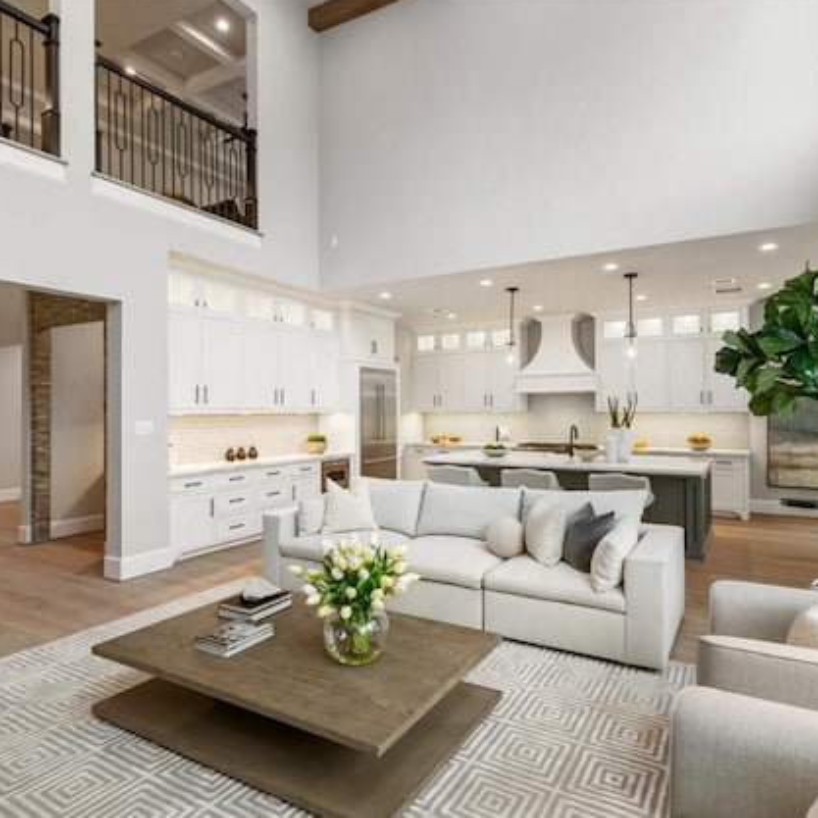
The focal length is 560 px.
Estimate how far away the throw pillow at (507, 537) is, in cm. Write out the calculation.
Edge pixels: (504, 516), (504, 559)
True span ~ 28.9 cm
Span in the image = 559 - 516 = 43 px
Distance = focal length * true span / span in the image = 560 * 28.9 / 43 = 376.4 cm
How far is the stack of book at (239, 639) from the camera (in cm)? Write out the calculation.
Edge pixels: (206, 652), (269, 621)
True span ~ 31.1 cm
Span in the image = sqrt((269 - 206)**2 + (652 - 621)**2) = 70 px
Distance = focal length * true span / span in the image = 560 * 31.1 / 70 = 248.8 cm
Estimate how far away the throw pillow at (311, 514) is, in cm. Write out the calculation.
Edge pixels: (311, 496), (311, 534)
True span ~ 29.9 cm
Span in the image = 534 - 496 = 38 px
Distance = focal length * true span / span in the image = 560 * 29.9 / 38 = 440.6 cm
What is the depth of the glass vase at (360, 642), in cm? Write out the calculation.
Edge pixels: (322, 638), (387, 638)
True span ~ 26.4 cm
Span in the image = 387 - 322 = 65 px
Distance = focal length * true span / span in the image = 560 * 26.4 / 65 = 227.4 cm
